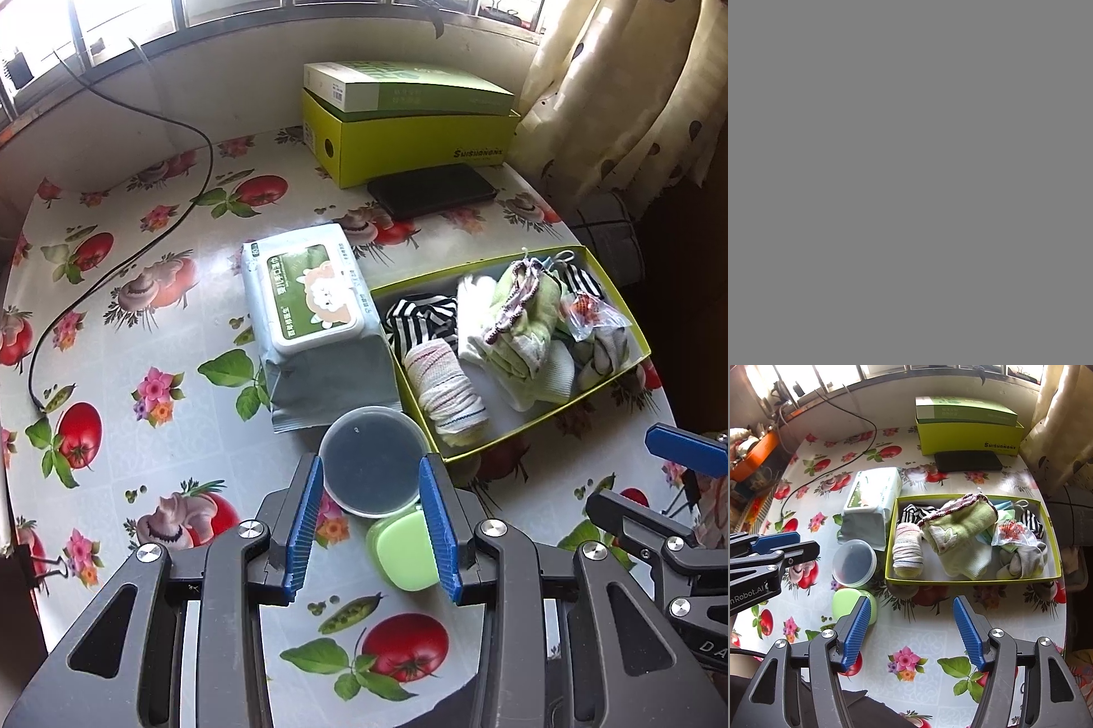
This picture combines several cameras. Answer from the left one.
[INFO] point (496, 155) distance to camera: 16.6 inches
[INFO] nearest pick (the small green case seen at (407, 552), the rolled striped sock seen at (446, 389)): the small green case
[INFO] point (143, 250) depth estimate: 13.2 inches
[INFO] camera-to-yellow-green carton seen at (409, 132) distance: 13.5 inches
